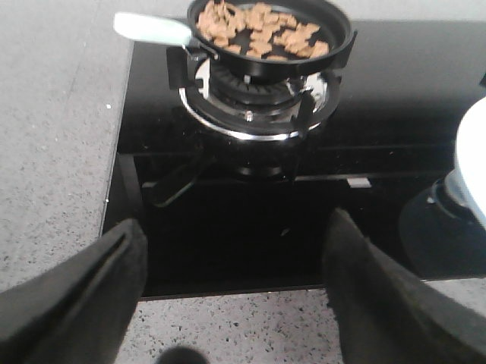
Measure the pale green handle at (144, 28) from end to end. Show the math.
True size ≈ 6.1 cm
Opposite edges: (113, 24), (191, 35)
Size in the image = sqrt((191 - 113)^2 + (35 - 24)^2) = 79 px
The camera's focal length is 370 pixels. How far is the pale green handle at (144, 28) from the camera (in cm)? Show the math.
Distance = focal length * true size / size in the image = 370 * 6.1 / 79 = 28.6 cm
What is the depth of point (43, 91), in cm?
41.7
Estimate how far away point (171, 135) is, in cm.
37.7
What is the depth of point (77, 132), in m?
0.38
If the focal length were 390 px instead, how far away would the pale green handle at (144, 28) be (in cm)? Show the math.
Distance = focal length * true size / size in the image = 390 * 6.1 / 79 = 30.1 cm
